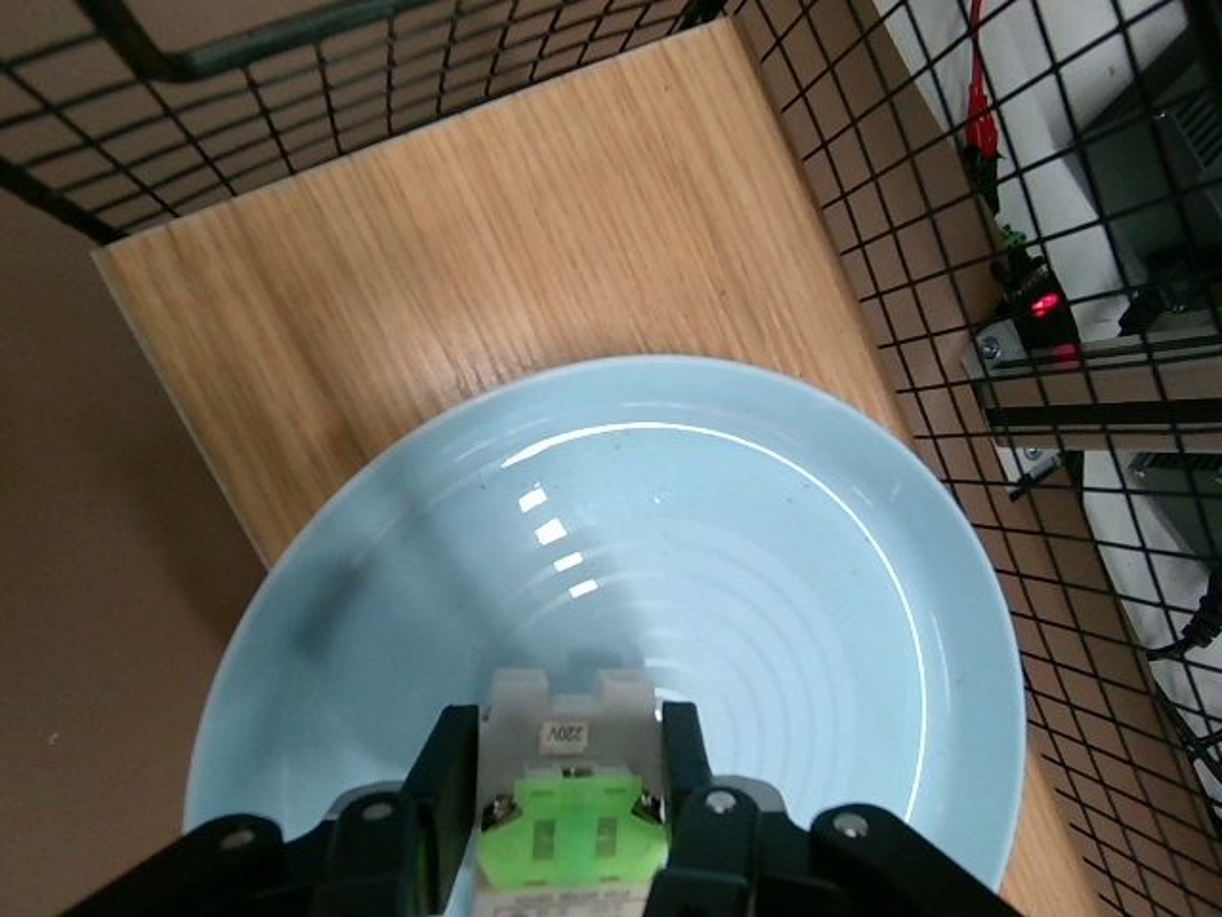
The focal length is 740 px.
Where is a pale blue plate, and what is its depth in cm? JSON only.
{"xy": [764, 574], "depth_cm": 18.4}
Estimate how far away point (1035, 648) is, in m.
0.404
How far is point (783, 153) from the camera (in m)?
0.182
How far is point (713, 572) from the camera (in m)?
0.181
